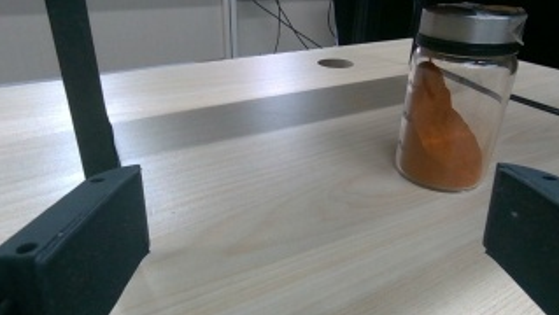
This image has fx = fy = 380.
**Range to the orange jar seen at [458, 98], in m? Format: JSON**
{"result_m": 0.214}

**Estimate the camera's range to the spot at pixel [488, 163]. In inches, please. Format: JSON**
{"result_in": 9.5}

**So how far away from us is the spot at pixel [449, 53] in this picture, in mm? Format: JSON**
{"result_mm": 205}

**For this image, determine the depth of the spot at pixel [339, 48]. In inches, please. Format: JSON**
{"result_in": 22.6}

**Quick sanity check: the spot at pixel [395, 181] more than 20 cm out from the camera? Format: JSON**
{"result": true}

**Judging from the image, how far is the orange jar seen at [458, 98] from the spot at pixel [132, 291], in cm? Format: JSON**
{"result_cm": 19.6}

